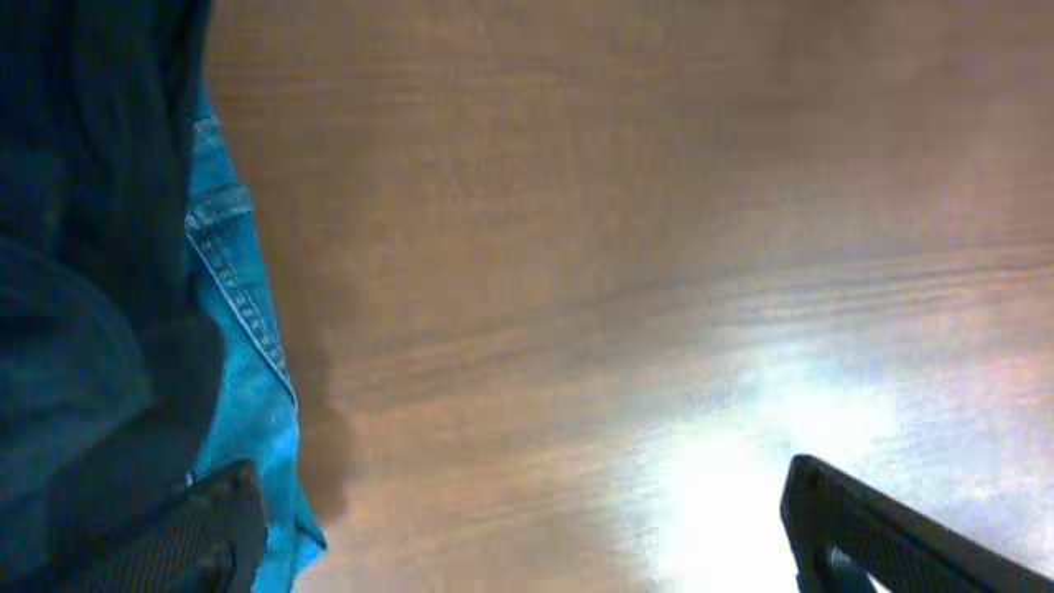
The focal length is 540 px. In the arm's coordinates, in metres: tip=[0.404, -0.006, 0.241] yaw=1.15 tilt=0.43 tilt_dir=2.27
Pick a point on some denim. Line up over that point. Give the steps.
Denim: pixel (247, 371)
Where the gripper would land: (448, 323)
Offset right in the image ~ -0.110 m
Offset up in the image ~ -0.021 m
Image right, in the arm's axes = (cos(yaw), sin(yaw)) = (cos(1.15), sin(1.15)) = (0.408, 0.913)
Image up, in the arm's axes = (-sin(yaw), cos(yaw)) = (-0.913, 0.408)
Move = offset right * image right + offset up * image up = -0.110 * (0.408, 0.913) + (-0.021) * (-0.913, 0.408) = (-0.026, -0.109) m
Goal = tip + move = (0.404, -0.006) + (-0.026, -0.109) = (0.378, -0.115) m
Distance to move = sqrt((-0.026)**2 + (-0.109)**2) = 0.112 m
Lined up already (within 0.02 m)? 0.112 >= 0.02, so no
